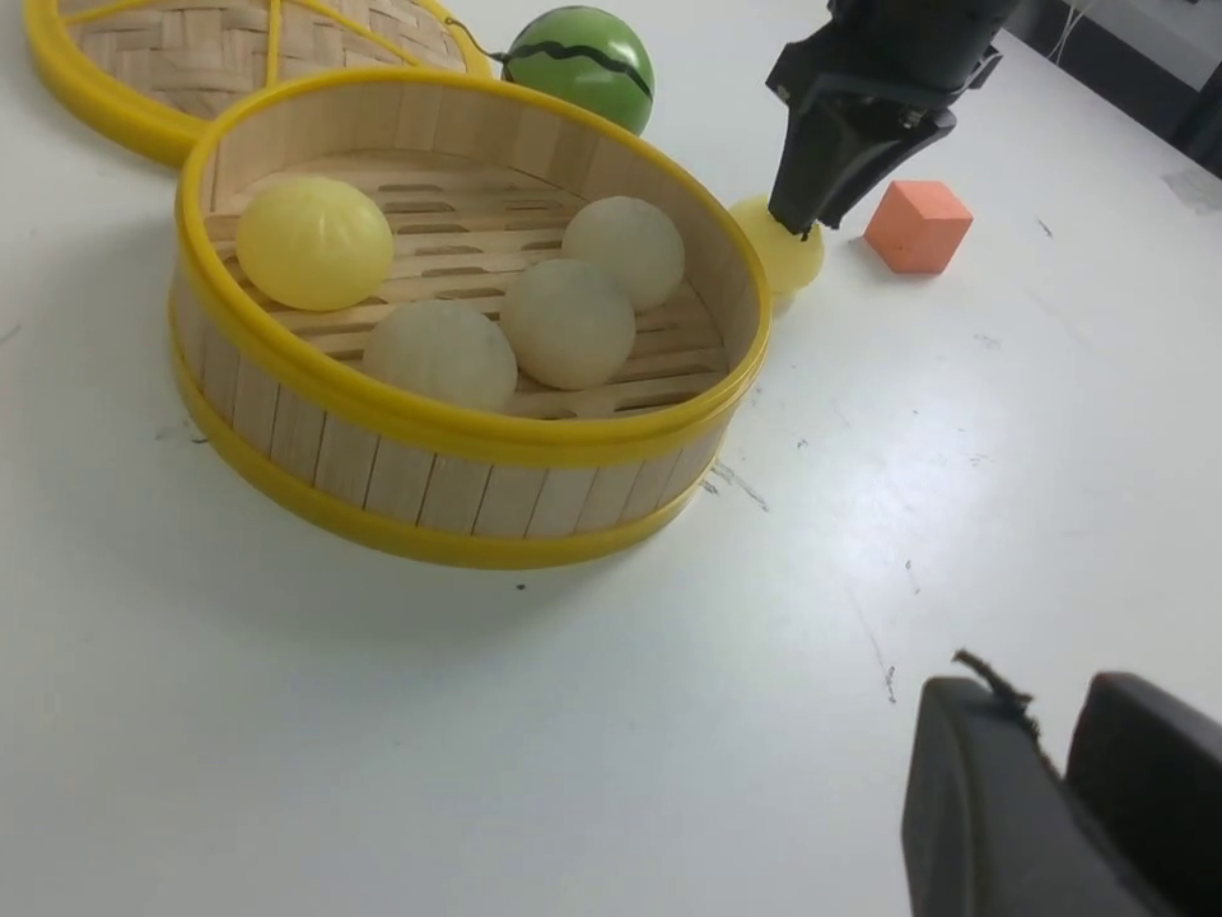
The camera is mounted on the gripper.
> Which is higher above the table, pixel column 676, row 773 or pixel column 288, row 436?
pixel column 288, row 436
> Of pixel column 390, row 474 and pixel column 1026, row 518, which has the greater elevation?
pixel column 390, row 474
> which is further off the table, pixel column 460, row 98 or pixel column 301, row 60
pixel column 460, row 98
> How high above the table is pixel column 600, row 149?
around 54 mm
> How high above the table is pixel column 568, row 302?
around 61 mm
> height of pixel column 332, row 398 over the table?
around 57 mm
